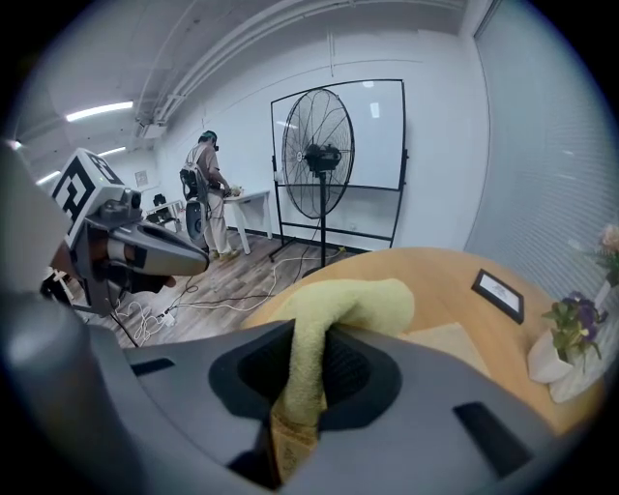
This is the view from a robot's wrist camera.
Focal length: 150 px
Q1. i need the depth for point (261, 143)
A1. Roughly 5.3 ft

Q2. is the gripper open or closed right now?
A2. closed on something

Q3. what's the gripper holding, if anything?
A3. a yellow-green cloth

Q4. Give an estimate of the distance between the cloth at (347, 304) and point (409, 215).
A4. Roughly 4.9 ft

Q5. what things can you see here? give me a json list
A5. ["gripper", "yellow-green cloth", "round wooden table", "black fan", "whiteboard", "person", "white table", "potted flowers", "black-framed item", "cables", "ceiling lights"]

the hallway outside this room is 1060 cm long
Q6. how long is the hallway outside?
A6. 1060 cm

